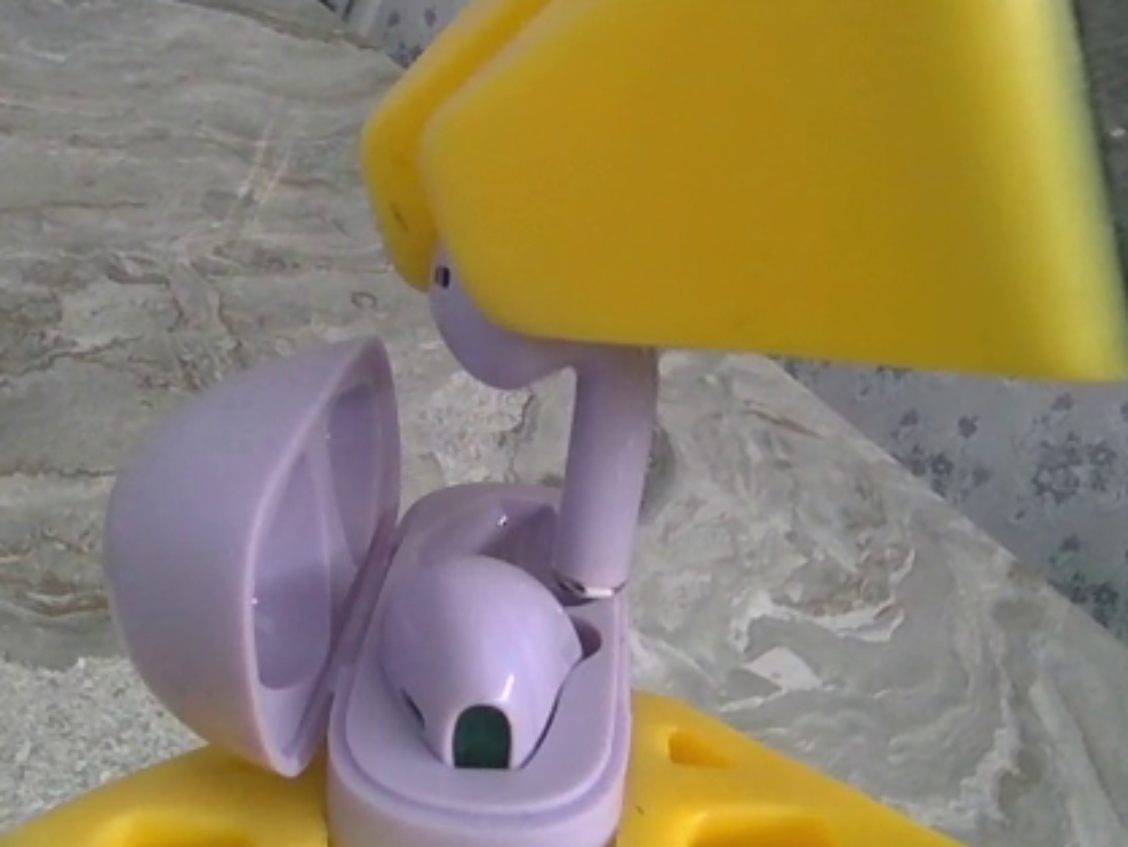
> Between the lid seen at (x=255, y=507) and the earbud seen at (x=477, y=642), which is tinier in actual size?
earbud
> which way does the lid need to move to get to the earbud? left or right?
right
